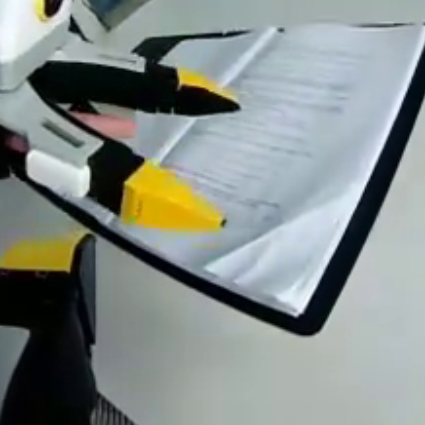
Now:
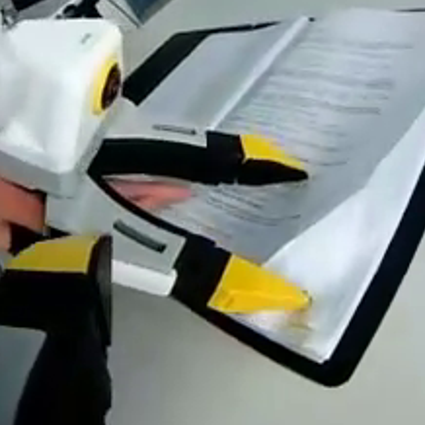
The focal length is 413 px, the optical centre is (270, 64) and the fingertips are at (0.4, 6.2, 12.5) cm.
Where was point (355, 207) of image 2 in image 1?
[320, 192]
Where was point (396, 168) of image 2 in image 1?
[355, 162]
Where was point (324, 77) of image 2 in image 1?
[291, 80]
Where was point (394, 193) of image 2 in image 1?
[352, 184]
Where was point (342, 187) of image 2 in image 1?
[308, 175]
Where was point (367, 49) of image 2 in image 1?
[330, 57]
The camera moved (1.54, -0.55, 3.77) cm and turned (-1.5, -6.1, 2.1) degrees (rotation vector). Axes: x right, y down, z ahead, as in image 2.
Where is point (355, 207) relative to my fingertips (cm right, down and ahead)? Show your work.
Match in image 1: (320, 192)
Lens distortion: too large to triangulate
Estimated depth ~ 21.6 cm
Right of the camera ~ 4.7 cm
Down from the camera ~ 7.9 cm
Offset = (right, down, depth) - fingertips = (4.7, 7.9, 21.6) - (0.4, 6.2, 12.5) = (4.3, 1.7, 9.1) cm
Between the fingers? no
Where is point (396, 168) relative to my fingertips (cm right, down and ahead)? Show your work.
Match in image 1: (355, 162)
Lens distortion: too large to triangulate
Estimated depth ~ 23.0 cm
Right of the camera ~ 7.4 cm
Down from the camera ~ 6.1 cm
Offset = (right, down, depth) - fingertips = (7.4, 6.1, 23.0) - (0.4, 6.2, 12.5) = (7.0, -0.1, 10.5) cm
Between the fingers? no
